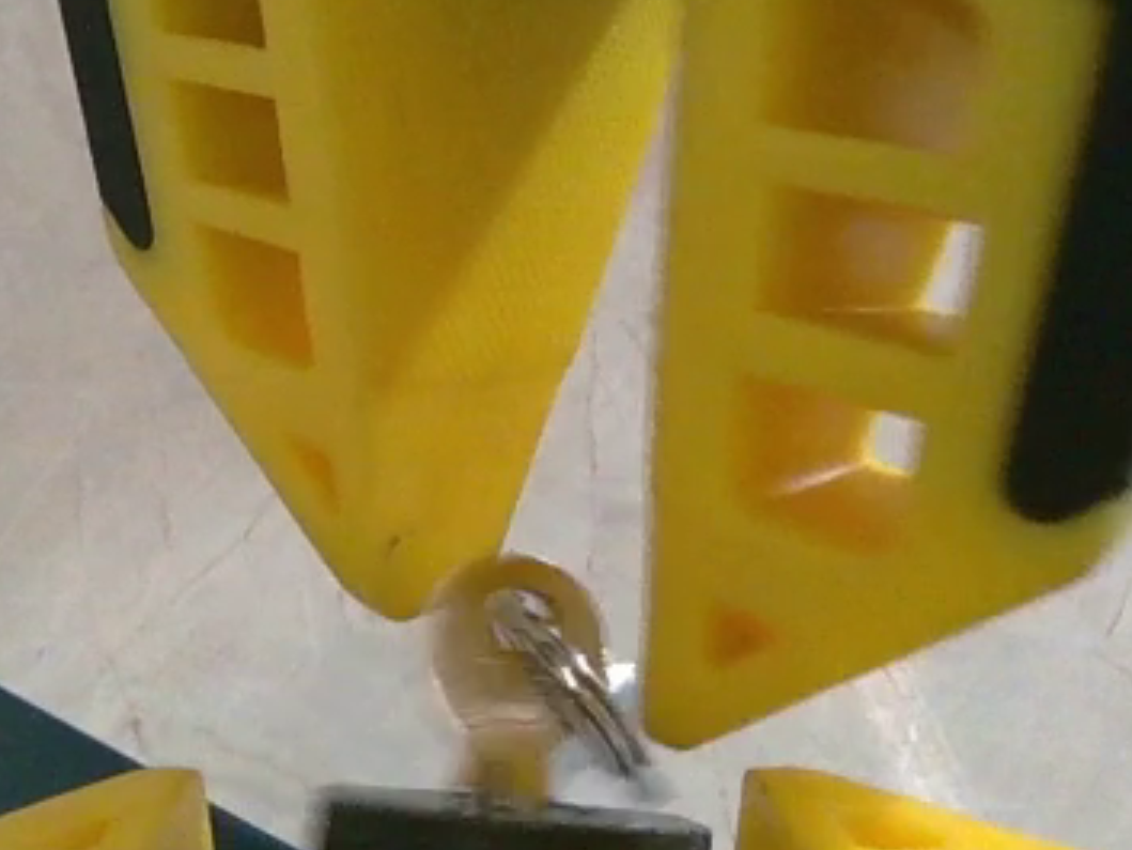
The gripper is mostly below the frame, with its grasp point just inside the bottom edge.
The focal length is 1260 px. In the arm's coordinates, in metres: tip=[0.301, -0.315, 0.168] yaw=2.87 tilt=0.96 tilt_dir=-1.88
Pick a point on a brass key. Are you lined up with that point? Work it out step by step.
Brass key: pixel (501, 681)
Going straight down, the gripper lands at: (475, 843)
Gap right in the image ≈ 0.002 m
Gap up in the image ≈ 0.012 m
Image right, in the arm's axes = (cos(yaw), sin(yaw)) = (cos(2.87), sin(2.87)) = (-0.963, 0.268)
Image up, in the arm's axes = (-sin(yaw), cos(yaw)) = (-0.268, -0.963)
Move = gap right × image right + gap up × image up = 0.002 × (-0.963, 0.268) + 0.012 × (-0.268, -0.963) = (-0.005, -0.011) m
Target = tip + move = (0.301, -0.315) + (-0.005, -0.011) = (0.296, -0.326) m
Distance to move = √((-0.005)² + (-0.011)²) = 0.012 m
Lined up (within 0.02 m)? 0.012 < 0.02, so yes
